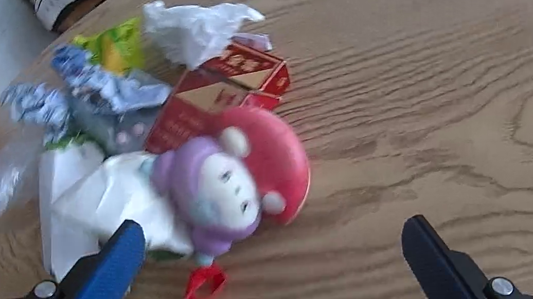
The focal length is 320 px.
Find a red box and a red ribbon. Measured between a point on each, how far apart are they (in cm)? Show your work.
Red box: at (245, 77), depth ~ 18.3 cm
Red ribbon: at (196, 277), depth ~ 15.2 cm
Difference in the image plane ~ 11.2 cm
Depth difference = 18.3 - 15.2 = 3.1 cm
Straight-line distance = sqrt(difference in the image plane**2 + depth difference**2) = sqrt(11.2**2 + 3.1**2) = 11.6 cm
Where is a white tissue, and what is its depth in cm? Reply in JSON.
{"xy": [190, 35], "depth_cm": 18.9}
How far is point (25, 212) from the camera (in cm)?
24.6
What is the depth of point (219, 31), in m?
0.18
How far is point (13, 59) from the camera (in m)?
1.13
